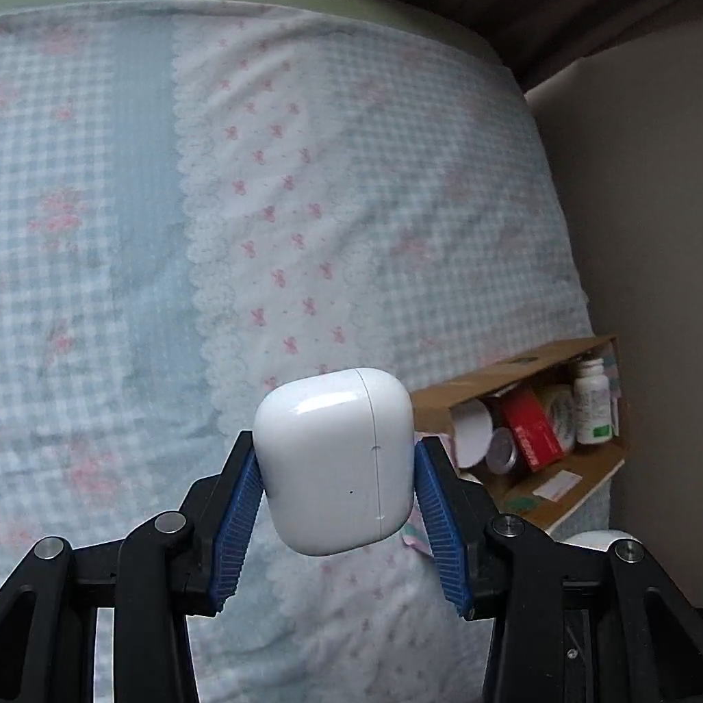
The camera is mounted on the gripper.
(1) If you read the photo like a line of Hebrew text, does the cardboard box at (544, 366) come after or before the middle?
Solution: before
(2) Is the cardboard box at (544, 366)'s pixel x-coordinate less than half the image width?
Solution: no
